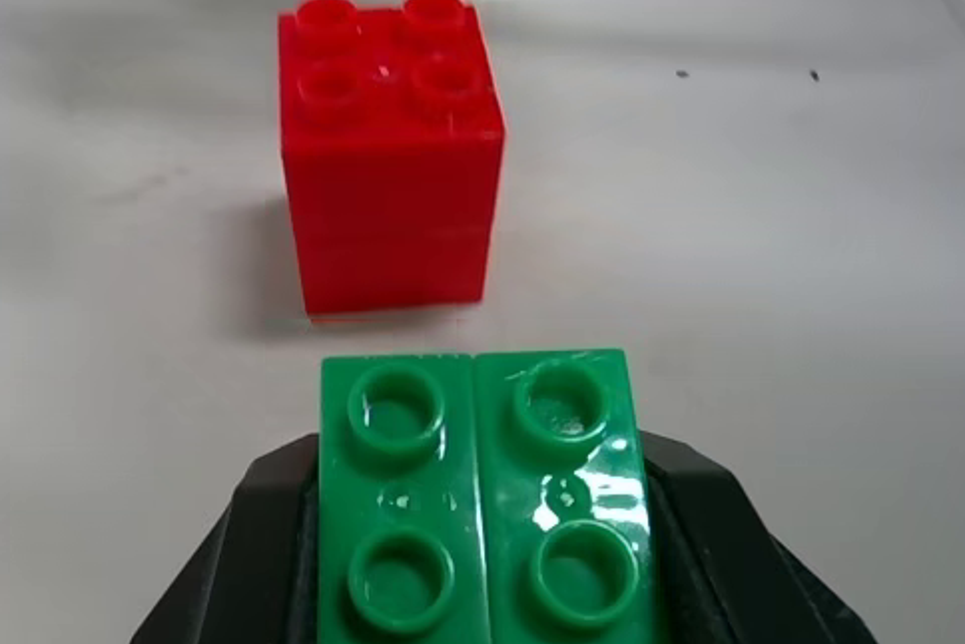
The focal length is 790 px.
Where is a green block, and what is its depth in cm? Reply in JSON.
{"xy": [403, 615], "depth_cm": 7.1}
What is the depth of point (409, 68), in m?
0.110
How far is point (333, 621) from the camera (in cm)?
7.2
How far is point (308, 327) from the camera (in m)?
0.132
